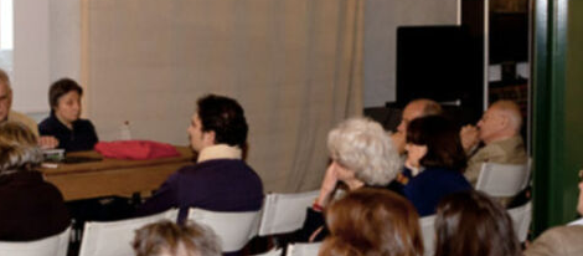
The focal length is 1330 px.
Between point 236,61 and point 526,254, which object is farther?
point 236,61

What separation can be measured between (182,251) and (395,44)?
9.19m

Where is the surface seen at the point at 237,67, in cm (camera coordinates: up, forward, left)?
(45, 1005, 40)

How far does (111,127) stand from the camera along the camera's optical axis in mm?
9014

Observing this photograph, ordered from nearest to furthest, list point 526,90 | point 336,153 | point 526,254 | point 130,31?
point 526,254 → point 336,153 → point 130,31 → point 526,90

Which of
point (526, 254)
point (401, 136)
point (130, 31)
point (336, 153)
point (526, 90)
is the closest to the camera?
point (526, 254)

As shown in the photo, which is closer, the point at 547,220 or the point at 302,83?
the point at 547,220

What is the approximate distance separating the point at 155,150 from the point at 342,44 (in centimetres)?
414

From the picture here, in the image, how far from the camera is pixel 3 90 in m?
7.10

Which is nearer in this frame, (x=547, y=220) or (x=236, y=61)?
(x=547, y=220)

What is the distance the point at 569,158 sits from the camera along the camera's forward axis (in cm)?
510

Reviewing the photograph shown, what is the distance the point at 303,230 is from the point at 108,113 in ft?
11.2

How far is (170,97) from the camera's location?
372 inches

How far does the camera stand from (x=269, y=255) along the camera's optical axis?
4.26 m

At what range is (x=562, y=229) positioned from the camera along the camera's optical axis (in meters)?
4.10

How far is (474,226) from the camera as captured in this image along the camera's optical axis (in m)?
3.55

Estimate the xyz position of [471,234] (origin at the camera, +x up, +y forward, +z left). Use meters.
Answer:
(-0.29, 3.55, -0.49)

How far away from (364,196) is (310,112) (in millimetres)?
7346

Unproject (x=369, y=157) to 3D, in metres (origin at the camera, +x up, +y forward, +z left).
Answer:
(-0.11, 4.88, -0.29)

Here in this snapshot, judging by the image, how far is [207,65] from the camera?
9.76 meters

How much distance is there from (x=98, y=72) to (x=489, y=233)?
567cm

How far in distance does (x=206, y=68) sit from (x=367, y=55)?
2204 millimetres

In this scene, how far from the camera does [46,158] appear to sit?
21.7 feet
